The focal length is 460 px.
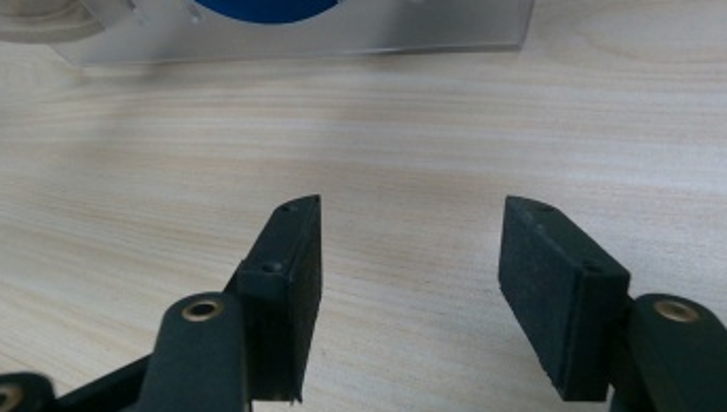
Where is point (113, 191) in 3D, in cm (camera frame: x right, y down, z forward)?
(-12.5, -0.7, 23.1)

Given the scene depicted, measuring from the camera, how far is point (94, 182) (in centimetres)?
24.0

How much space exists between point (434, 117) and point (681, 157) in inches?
3.21

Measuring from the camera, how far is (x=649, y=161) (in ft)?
0.444

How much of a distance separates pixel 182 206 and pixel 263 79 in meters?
0.074

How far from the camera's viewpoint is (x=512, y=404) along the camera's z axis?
118 millimetres

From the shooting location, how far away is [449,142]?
0.167 meters

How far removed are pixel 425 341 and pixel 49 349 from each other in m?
0.161

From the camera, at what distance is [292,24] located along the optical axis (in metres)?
0.206

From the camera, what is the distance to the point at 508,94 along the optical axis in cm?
16.7

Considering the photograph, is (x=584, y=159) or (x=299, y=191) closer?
(x=584, y=159)

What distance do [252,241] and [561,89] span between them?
12.7 cm

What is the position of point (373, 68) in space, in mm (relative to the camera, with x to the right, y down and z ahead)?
(4, -60, 201)

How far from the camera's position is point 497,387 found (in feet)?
0.399

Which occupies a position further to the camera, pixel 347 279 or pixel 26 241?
pixel 26 241

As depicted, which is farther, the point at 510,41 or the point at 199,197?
the point at 199,197

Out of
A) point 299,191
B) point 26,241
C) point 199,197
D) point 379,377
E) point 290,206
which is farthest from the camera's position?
point 26,241

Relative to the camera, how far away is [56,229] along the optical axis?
0.763ft

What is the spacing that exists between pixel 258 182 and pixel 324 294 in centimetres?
6.3

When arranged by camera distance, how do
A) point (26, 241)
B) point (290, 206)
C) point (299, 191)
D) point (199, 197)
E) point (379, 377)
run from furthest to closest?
1. point (26, 241)
2. point (199, 197)
3. point (299, 191)
4. point (379, 377)
5. point (290, 206)

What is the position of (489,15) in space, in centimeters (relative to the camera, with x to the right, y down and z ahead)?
(4.6, -7.0, 16.7)

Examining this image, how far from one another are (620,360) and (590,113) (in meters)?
0.103

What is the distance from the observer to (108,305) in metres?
0.192
